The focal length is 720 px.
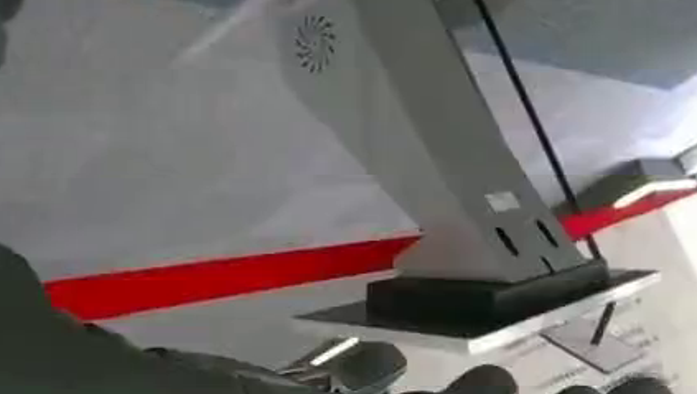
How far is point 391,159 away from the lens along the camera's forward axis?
1.003m

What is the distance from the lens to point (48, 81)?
1.775 metres

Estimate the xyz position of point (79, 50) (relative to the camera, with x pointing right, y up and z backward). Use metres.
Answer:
(-0.588, 0.325, -1.720)

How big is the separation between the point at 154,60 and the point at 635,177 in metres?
3.734

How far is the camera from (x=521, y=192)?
1023 mm

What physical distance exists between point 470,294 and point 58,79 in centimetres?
128.3

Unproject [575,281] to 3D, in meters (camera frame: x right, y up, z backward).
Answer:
(0.310, -0.114, -0.934)

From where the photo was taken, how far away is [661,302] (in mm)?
4618

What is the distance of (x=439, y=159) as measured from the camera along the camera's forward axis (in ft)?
3.147

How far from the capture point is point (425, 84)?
1.052 meters

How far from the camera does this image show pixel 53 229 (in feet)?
8.171

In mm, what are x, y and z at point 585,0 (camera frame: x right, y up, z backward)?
(819, 678, -2392)

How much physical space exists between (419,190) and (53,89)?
116.5 cm

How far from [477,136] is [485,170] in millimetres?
73

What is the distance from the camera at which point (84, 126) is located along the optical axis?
199.7 centimetres

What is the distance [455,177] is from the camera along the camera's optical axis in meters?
0.951
